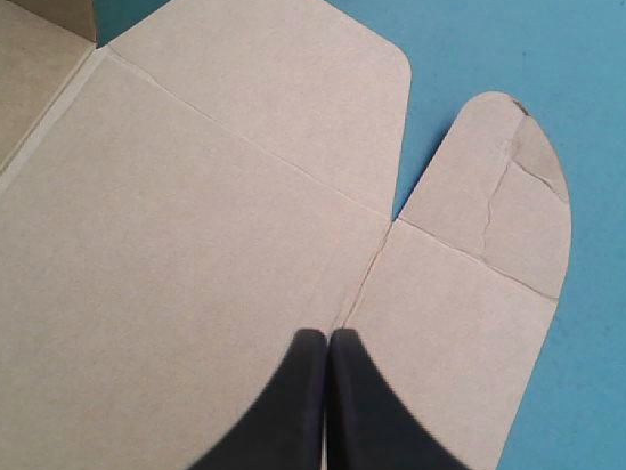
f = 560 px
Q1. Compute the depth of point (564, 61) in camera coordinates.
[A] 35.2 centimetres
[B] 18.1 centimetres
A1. [A] 35.2 centimetres

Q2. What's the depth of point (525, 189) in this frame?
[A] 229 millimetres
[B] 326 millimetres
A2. [B] 326 millimetres

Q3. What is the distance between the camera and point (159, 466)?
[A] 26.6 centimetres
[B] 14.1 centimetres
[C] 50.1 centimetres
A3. [A] 26.6 centimetres

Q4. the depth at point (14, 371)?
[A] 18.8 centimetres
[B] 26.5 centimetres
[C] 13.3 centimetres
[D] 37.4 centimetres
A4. [B] 26.5 centimetres

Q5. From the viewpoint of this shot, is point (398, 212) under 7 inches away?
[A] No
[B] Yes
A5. [A] No

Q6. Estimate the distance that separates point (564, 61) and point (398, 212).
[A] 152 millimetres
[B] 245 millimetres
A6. [A] 152 millimetres

